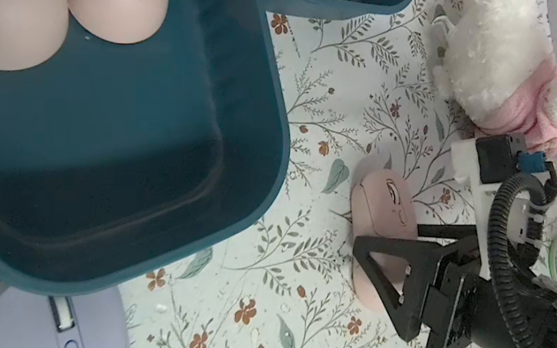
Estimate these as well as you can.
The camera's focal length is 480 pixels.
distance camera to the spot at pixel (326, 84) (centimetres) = 39
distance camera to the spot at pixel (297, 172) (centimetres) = 37
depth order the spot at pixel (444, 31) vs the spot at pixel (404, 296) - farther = spot at pixel (444, 31)
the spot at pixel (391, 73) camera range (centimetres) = 43
